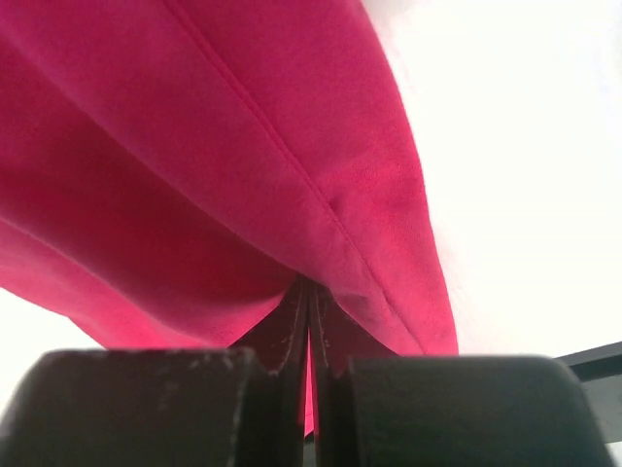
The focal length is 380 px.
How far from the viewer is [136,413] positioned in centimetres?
3.0

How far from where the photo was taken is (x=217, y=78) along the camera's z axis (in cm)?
8.5

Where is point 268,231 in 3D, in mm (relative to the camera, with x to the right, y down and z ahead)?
(-12, -2, 105)

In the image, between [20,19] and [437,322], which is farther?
[437,322]

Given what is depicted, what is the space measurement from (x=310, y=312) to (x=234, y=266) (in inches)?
1.37

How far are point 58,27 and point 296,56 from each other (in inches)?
1.95

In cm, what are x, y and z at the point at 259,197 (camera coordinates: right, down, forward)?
(-1.4, -1.1, 10.0)

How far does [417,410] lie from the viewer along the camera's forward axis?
3.0 centimetres

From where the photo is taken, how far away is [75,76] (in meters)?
0.08

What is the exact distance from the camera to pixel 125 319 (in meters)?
0.15

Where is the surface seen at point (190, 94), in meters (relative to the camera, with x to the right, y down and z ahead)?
(-0.028, -0.033, 0.086)

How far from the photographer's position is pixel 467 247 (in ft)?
0.44

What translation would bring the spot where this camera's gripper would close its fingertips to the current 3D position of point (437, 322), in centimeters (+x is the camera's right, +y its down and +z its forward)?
(5.2, 1.6, 0.1)

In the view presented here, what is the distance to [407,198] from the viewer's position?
11.1 centimetres

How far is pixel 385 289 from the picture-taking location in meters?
0.13

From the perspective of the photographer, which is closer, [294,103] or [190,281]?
[294,103]

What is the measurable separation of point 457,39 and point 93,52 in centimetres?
8.0

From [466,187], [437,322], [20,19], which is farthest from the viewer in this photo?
[437,322]

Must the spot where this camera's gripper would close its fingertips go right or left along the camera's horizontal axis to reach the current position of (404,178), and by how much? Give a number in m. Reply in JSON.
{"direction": "right", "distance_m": 0.027}

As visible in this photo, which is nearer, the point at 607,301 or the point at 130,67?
the point at 130,67

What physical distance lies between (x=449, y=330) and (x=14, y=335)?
197 millimetres

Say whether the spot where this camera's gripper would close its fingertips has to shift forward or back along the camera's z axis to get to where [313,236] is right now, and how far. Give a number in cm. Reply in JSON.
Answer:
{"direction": "back", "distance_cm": 4.3}

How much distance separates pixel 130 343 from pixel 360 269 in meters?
0.11

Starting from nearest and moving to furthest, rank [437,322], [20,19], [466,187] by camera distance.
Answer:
[20,19]
[466,187]
[437,322]

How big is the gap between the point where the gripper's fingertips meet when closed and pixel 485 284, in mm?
71

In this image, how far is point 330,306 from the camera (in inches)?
4.22

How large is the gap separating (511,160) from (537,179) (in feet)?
0.04
